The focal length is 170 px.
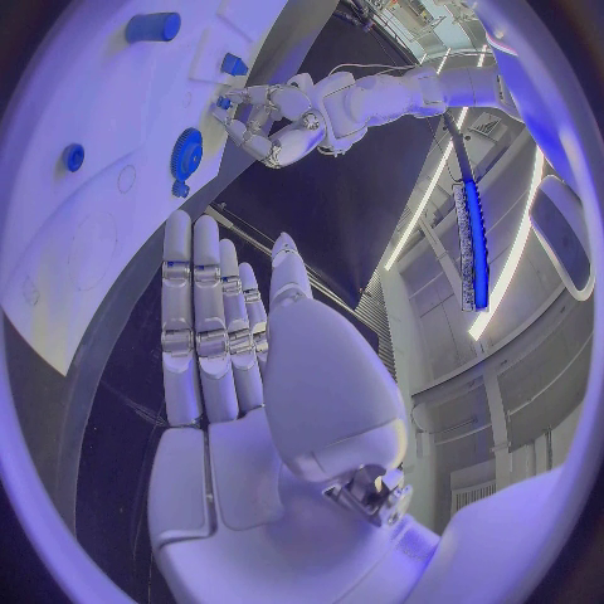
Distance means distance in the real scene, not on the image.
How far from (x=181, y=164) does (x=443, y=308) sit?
308.8cm

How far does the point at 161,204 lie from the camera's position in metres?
0.18

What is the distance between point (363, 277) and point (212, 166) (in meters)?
1.13

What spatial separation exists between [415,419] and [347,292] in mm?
1343

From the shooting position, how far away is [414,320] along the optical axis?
7.578 ft

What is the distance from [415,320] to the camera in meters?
2.35

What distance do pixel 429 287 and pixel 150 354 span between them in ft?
11.29

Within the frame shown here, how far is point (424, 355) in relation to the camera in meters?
2.03

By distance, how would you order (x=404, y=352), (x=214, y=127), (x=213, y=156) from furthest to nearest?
(x=404, y=352), (x=213, y=156), (x=214, y=127)

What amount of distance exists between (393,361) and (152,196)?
189.8 centimetres

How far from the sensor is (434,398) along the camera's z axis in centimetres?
131.9

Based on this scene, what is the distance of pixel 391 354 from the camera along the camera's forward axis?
61.67 inches

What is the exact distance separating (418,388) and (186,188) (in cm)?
235.3

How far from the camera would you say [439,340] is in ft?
6.52

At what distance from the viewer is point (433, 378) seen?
1895 millimetres

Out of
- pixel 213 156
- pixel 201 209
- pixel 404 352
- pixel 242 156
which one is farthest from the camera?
pixel 404 352

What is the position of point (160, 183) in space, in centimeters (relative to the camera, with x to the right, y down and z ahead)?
(-17.1, -12.0, 15.4)

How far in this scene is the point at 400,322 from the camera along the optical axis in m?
1.99

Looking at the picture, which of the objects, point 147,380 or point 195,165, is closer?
point 195,165

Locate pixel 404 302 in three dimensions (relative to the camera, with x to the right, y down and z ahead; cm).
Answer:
(171.8, 1.4, 235.8)

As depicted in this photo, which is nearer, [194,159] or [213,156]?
[194,159]

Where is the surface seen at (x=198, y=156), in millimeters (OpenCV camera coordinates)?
(-137, -163, 181)

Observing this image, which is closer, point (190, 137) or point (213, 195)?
point (190, 137)
